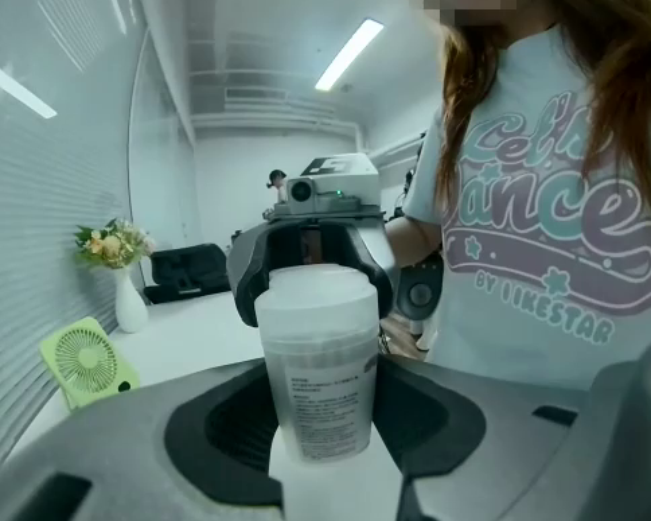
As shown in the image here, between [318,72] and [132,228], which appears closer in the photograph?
[132,228]

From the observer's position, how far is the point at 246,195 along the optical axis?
9.811 feet

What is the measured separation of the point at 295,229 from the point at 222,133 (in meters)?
3.623

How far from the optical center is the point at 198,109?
224.2 centimetres

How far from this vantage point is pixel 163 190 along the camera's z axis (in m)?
1.179

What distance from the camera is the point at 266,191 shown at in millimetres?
3130

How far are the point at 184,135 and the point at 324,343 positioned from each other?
9.772 feet

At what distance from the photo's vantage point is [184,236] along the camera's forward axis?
1.674 metres

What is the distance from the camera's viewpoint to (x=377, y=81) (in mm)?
2500

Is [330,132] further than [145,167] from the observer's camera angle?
Yes

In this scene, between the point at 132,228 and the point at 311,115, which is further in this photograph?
the point at 311,115

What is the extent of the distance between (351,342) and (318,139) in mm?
4071

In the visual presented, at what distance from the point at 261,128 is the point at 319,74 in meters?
1.290

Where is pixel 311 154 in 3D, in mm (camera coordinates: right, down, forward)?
(-247, -1926, 3407)

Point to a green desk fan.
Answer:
(92, 361)

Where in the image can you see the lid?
[315, 302]

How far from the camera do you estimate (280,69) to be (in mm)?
2246

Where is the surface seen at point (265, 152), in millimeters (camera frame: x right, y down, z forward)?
(-990, -1797, 3057)

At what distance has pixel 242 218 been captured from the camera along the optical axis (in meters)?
2.984
